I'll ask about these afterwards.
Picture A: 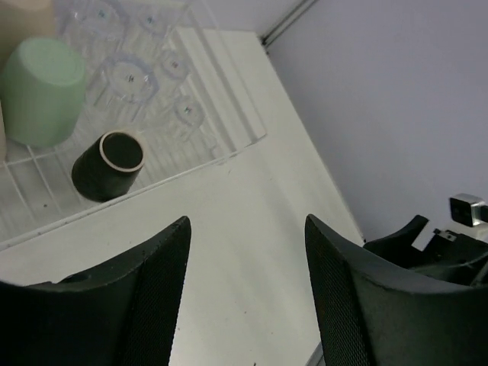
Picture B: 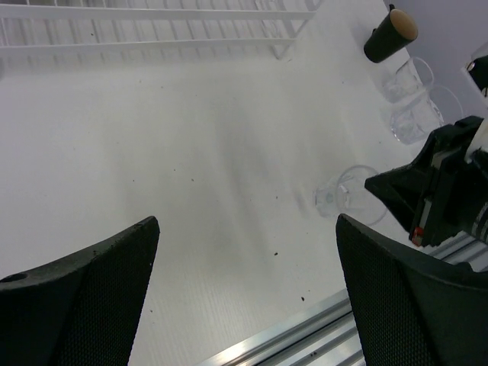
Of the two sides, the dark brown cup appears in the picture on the right.
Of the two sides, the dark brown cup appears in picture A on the left.
